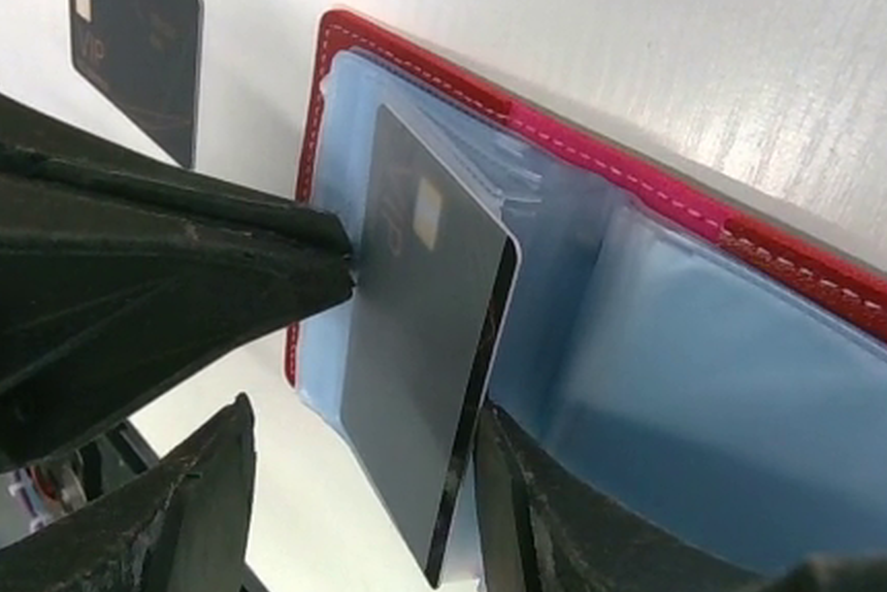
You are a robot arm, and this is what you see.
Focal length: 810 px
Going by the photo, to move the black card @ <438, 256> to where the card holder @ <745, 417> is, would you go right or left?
right
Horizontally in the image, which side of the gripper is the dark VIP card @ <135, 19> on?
left
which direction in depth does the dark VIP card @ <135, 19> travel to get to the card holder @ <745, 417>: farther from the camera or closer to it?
closer
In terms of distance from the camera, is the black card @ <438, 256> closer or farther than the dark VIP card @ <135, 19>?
closer
